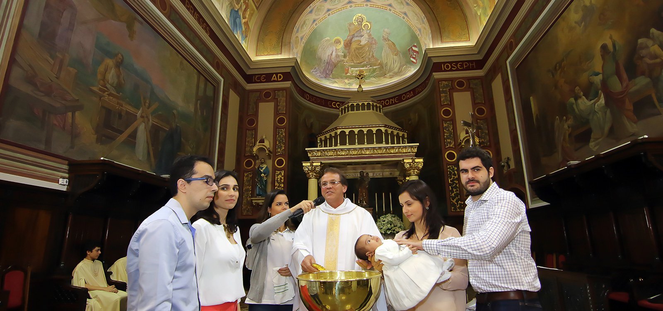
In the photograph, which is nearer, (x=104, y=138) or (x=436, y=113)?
(x=104, y=138)

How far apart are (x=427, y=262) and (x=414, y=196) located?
1.97ft

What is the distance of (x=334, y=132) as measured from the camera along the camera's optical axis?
37.5 feet

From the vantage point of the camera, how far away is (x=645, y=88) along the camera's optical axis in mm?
4855

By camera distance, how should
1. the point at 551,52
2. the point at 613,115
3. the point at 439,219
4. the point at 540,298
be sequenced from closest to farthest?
the point at 439,219 < the point at 540,298 < the point at 613,115 < the point at 551,52

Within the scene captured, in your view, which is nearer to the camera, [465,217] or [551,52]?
[465,217]

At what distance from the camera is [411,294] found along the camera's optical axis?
79.0 inches

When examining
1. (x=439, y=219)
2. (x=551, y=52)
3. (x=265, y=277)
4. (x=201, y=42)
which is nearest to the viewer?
(x=439, y=219)

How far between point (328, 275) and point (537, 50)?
803 centimetres

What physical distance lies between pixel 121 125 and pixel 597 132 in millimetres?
8339

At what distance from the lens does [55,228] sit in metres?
4.94

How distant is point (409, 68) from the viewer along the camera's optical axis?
14.0m

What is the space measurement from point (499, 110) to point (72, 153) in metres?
9.96

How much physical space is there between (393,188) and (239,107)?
603 cm

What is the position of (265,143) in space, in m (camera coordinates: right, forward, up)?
(-2.10, 11.11, 0.38)

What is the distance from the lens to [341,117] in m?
12.3

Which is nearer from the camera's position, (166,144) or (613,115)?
(613,115)

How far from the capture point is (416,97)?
13.1 metres

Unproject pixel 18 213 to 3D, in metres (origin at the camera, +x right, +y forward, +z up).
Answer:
(-3.99, 4.43, -0.74)

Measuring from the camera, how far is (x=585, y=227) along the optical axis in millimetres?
5680

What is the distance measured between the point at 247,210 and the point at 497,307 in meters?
9.26

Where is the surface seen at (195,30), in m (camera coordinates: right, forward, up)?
(-3.50, 8.93, 3.21)

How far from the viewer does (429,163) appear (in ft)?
40.2
